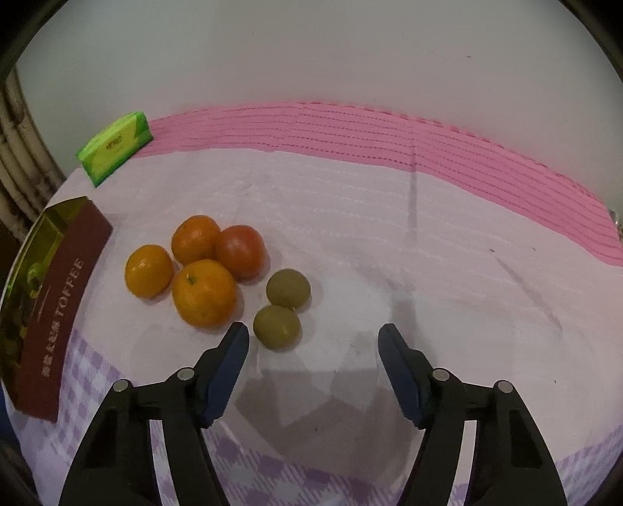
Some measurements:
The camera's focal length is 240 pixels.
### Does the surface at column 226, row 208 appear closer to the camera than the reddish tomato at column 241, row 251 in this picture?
no

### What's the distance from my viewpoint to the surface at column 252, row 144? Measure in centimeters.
24.8 cm

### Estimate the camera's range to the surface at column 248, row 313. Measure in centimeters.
14.5 cm

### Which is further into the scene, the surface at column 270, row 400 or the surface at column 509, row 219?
the surface at column 509, row 219

